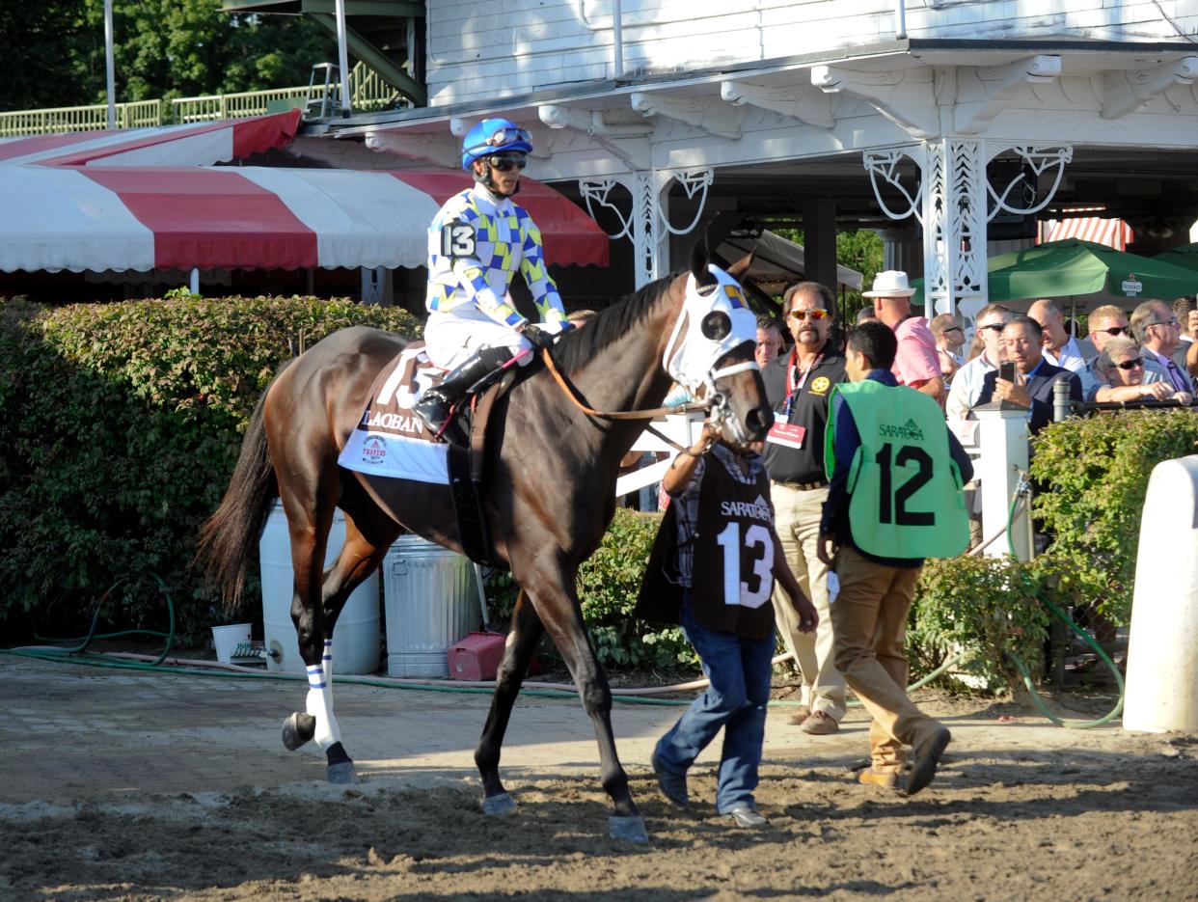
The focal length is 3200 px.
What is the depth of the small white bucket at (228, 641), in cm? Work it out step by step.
Opposite edges: (230, 624), (230, 663)
True span ≈ 21.8 cm
Span in the image = 663 − 624 = 39 px
Distance from the camera = focal length × true span ÷ span in the image = 3200 × 21.8 ÷ 39 = 1788.7 cm
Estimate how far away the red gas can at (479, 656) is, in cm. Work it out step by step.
Opposite edges: (446, 656), (502, 655)
True span ≈ 30.0 cm
Span in the image = √((502 − 446)² + (656 − 655)²) = 56 px
Distance from the camera = focal length × true span ÷ span in the image = 3200 × 30.0 ÷ 56 = 1714.3 cm
